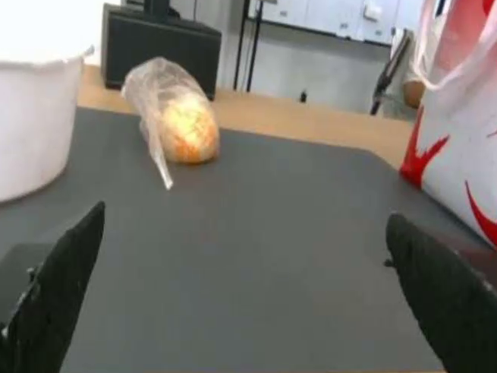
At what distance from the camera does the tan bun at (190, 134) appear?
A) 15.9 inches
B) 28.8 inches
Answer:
A)
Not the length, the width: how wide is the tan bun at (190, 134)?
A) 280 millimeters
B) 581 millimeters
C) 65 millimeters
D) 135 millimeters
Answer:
C)
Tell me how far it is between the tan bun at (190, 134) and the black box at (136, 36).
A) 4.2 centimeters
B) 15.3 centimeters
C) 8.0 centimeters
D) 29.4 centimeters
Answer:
D)
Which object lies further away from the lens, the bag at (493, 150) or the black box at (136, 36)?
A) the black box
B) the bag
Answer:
A)
